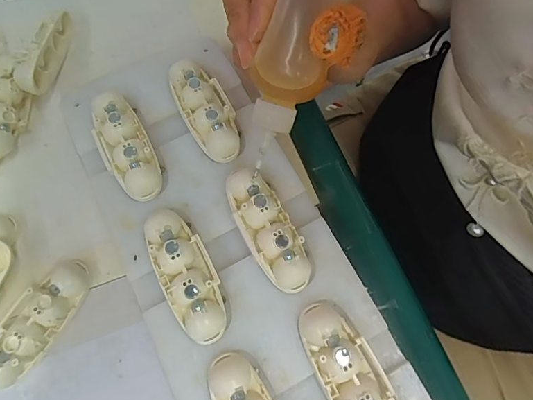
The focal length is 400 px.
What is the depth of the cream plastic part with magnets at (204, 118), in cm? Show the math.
Endpoints: (180, 60), (233, 160)
Real span ~ 6.2 cm
Span in the image = sqrt((233 - 180)**2 + (160 - 60)**2) = 113 px
Distance = focal length * real span / span in the image = 400 * 6.2 / 113 = 21.9 cm
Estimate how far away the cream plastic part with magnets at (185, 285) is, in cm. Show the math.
Endpoints: (156, 211), (217, 341)
Real span ~ 6.7 cm
Span in the image = sqrt((217 - 156)**2 + (341 - 211)**2) = 144 px
Distance = focal length * real span / span in the image = 400 * 6.7 / 144 = 18.6 cm
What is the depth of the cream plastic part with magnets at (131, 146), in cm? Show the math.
Endpoints: (100, 94), (149, 200)
Real span ~ 6.2 cm
Span in the image = sqrt((149 - 100)**2 + (200 - 94)**2) = 117 px
Distance = focal length * real span / span in the image = 400 * 6.2 / 117 = 21.2 cm
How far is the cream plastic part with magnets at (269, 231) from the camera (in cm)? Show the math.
Endpoints: (232, 173), (304, 289)
Real span ~ 6.6 cm
Span in the image = sqrt((304 - 232)**2 + (289 - 173)**2) = 137 px
Distance = focal length * real span / span in the image = 400 * 6.6 / 137 = 19.3 cm
